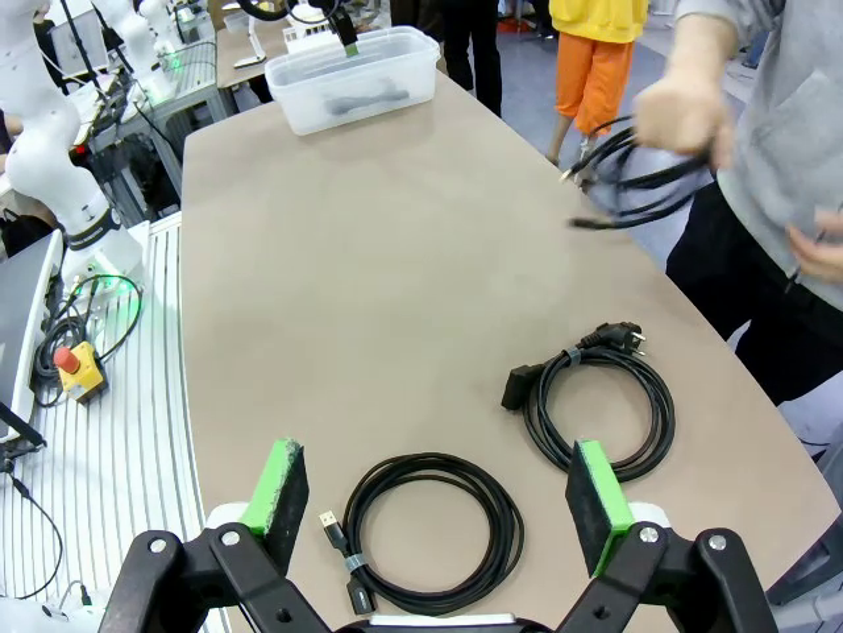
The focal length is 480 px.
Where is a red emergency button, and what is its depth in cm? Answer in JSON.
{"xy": [62, 356], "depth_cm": 63.6}
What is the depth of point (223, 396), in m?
0.509
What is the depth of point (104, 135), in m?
1.519
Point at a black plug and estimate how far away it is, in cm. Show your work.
Location: (522, 379)
Opposite edges: (507, 407), (529, 365)
Apparent size = sqrt((529 - 507)^2 + (407 - 365)^2) = 47 px
Real size: about 4.7 cm
Depth = focal length * real size / apparent size = 480 * 4.7 / 47 = 48.0 cm
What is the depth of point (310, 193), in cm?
73.1
